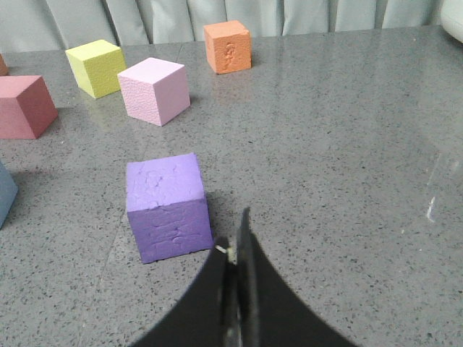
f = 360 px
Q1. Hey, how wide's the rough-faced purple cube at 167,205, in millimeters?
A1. I'd put it at 58 mm.

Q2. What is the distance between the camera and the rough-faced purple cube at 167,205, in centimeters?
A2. It's roughly 26.0 cm from the lens.

